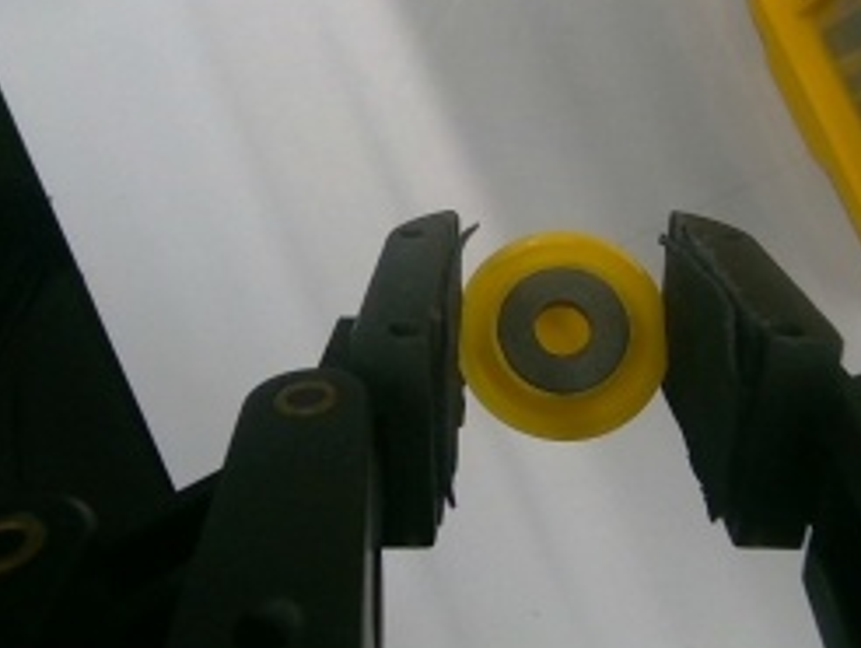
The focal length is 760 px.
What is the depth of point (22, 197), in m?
0.406
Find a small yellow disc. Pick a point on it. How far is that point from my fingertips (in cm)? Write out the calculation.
Where the fingertips would meet: pixel (562, 303), depth ≈ 11.2 cm
Small yellow disc: pixel (593, 334), depth ≈ 8.7 cm
Forward = object depth − fingertip depth = 8.7 − 11.2 = -2.5 cm
Right of the fingertips ≈ 0.2 cm
Down from the fingertips ≈ 0.2 cm
Distance = √(forward² + right² + down²) = √((-2.5)² + 0.2² + 0.2²) = 2.5 cm
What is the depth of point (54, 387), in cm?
39.0
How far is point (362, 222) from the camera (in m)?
0.336
